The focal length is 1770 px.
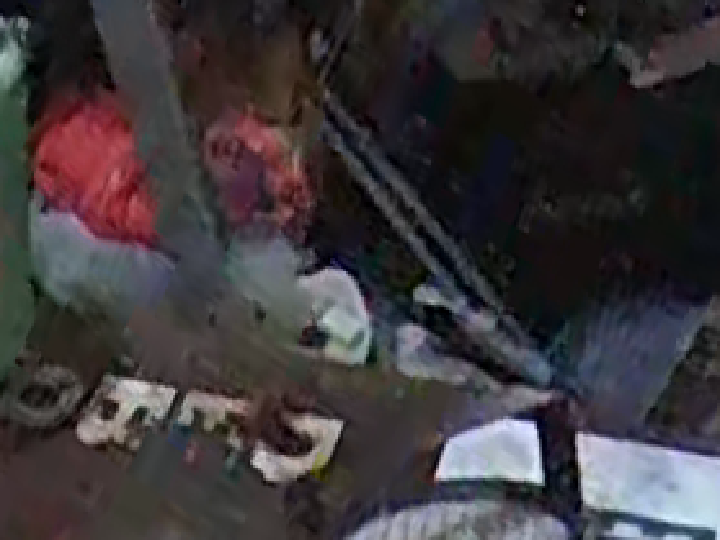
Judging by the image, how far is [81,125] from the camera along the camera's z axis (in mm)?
2313

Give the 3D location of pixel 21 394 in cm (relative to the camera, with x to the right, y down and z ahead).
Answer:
(-16.3, 6.0, 85.8)

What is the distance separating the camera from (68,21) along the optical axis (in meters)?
2.104

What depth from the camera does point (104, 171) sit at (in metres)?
2.282

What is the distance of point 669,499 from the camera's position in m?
0.873

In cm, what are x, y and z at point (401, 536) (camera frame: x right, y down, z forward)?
(1.6, 10.0, 66.3)

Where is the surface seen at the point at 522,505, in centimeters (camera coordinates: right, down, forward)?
(6.4, 9.2, 68.9)

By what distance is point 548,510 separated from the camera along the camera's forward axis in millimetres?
685

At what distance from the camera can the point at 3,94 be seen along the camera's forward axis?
2.680ft

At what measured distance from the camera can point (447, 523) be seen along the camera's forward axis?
67.8cm

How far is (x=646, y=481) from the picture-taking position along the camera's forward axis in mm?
890

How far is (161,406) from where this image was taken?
89.4 cm
